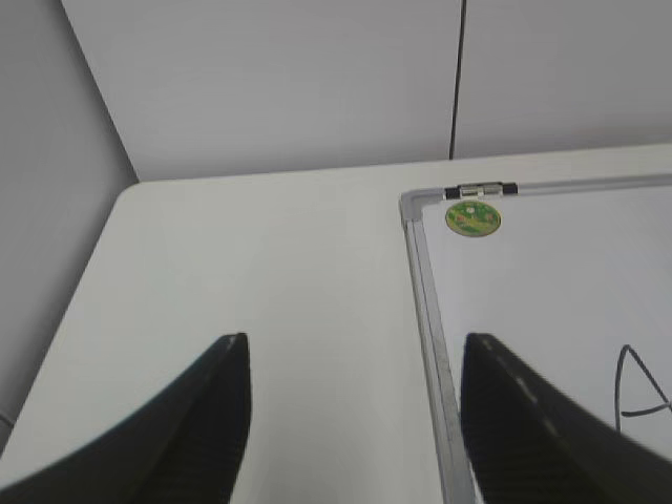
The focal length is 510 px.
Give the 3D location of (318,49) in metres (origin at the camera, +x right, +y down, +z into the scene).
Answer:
(-0.019, -0.200, 0.561)

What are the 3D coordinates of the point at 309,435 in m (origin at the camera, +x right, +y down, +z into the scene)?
(-0.020, 0.150, 0.389)

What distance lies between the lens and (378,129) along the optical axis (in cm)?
62.8

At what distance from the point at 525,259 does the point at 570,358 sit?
0.11m

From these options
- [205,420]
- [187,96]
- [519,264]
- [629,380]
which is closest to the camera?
[205,420]

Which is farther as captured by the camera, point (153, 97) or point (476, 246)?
point (153, 97)

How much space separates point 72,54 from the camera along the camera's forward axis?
56.5 centimetres

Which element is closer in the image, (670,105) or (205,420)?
(205,420)

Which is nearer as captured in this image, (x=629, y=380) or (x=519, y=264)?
(x=629, y=380)

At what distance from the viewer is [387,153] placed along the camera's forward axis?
651 millimetres

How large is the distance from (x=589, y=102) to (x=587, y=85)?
0.91 inches

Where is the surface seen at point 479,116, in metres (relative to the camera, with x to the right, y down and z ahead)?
(0.171, -0.142, 0.618)

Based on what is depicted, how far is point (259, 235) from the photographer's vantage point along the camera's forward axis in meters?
0.55

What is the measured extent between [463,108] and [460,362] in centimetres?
32.2

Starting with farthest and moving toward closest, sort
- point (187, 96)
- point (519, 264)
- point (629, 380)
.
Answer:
point (187, 96) → point (519, 264) → point (629, 380)

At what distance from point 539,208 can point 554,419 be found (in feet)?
1.60

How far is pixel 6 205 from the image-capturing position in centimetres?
45.7

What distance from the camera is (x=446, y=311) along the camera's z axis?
453mm

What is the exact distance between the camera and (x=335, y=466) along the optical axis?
1.216 ft

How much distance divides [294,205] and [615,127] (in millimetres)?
399

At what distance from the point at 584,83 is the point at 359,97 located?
0.25 m

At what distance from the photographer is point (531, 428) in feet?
0.27

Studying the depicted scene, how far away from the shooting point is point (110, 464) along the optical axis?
71 mm
